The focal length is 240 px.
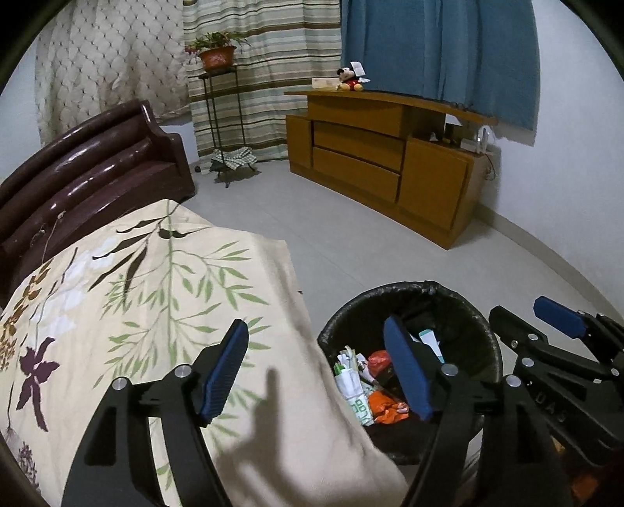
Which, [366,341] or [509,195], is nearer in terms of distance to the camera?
[366,341]

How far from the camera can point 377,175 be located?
3.987 feet

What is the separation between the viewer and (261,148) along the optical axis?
76.20 inches

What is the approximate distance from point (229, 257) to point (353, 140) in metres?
1.230

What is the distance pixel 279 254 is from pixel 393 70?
5.454ft

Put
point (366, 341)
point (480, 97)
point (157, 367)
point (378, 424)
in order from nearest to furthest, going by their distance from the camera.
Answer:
1. point (157, 367)
2. point (378, 424)
3. point (366, 341)
4. point (480, 97)

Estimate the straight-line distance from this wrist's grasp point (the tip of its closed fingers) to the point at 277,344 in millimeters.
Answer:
42

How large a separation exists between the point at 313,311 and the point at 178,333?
29.50 inches

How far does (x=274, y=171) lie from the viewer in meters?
1.921

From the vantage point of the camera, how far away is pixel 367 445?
12.9cm

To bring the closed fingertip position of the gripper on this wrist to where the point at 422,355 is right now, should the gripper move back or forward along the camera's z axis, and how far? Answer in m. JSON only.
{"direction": "back", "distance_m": 0.050}

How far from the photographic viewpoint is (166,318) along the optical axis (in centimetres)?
17.2

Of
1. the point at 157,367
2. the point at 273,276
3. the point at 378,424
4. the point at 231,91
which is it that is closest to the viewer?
the point at 157,367

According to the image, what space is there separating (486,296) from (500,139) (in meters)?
0.943

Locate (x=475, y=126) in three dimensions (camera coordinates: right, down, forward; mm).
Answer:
(976, -825, 1041)

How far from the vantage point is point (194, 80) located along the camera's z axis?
1.468 metres

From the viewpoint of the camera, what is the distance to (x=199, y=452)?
4.0 cm

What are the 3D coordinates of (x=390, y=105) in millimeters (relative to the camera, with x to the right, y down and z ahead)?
(342, -718, 887)

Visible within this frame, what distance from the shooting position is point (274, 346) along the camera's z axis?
0.154m

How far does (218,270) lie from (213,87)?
6.618 ft

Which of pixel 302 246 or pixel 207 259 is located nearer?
pixel 207 259

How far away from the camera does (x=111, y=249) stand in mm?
272

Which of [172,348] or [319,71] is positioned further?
[319,71]

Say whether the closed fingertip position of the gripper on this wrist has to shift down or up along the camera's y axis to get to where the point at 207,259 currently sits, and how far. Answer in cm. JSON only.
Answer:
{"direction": "up", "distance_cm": 3.7}

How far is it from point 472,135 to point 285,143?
157.4 cm

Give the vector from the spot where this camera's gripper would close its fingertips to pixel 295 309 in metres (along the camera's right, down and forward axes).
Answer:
(-0.017, 0.006, 0.075)

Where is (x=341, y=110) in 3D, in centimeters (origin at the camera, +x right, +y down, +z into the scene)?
(14.2, -83.3, 112.1)
